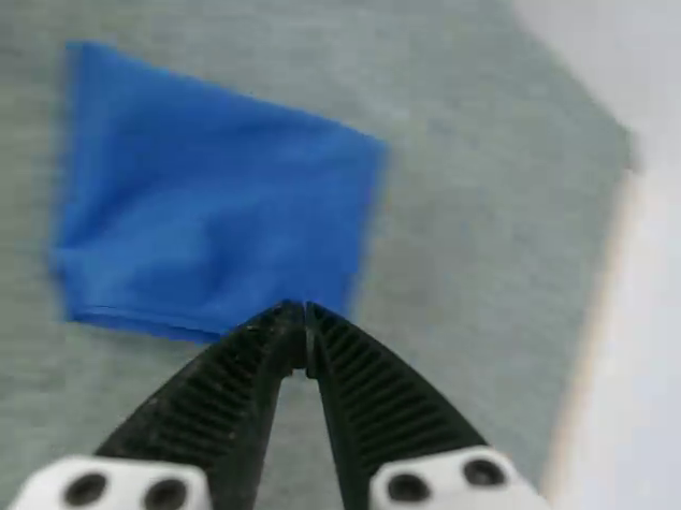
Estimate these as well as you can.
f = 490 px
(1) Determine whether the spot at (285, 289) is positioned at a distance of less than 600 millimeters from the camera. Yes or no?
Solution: yes
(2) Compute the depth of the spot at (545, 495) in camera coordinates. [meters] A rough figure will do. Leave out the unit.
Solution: 0.44
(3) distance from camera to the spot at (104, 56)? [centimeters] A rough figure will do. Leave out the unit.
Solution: 24
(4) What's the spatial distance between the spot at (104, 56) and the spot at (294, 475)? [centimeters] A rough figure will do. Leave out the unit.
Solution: 27
